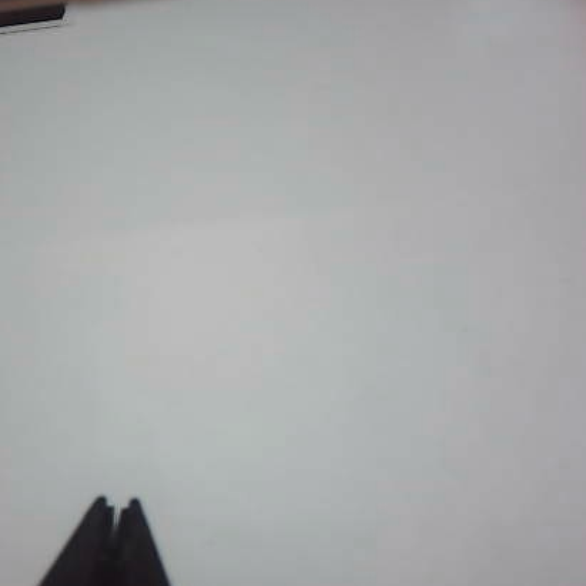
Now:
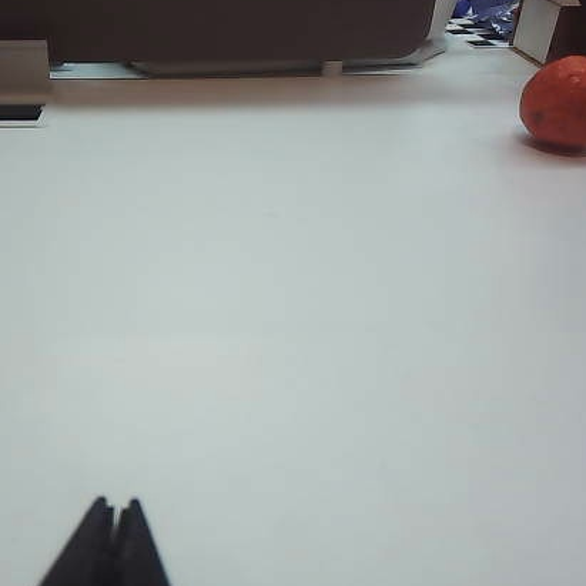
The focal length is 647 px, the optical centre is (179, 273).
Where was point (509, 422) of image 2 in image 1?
out of view
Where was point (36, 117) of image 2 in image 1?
[59, 16]
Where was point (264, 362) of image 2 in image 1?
[318, 238]
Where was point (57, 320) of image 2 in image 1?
[98, 216]
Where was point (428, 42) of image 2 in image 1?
out of view
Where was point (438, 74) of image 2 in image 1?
out of view
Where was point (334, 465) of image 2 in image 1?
[400, 333]
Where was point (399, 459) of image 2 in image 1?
[473, 321]
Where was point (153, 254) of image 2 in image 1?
[191, 141]
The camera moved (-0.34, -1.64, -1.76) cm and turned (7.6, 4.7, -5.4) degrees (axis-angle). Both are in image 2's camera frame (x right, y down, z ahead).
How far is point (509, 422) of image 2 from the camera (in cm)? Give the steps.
In image 1: out of view, so can't triangulate
Estimated depth ≈ 29.7 cm
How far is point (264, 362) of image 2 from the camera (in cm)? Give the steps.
In image 1: (318, 238)
Lens distortion: small
With the camera's turn undone = (318, 238) rotated by (-7.6, -4.7, 5.4) degrees = (262, 334)
Disparity in y = 334 - 362 = -28 px
Pixels from centre = 334 - 273 = 61 px
Depth = (focal length × move down - pixels from centre × move ahead) / disparity = (647 × (-1.64) - 61 × (-1.76)) / (-28) = (-1061.08 - (-107.36)) / (-28) = -953.72 / (-28) = 34.1 cm
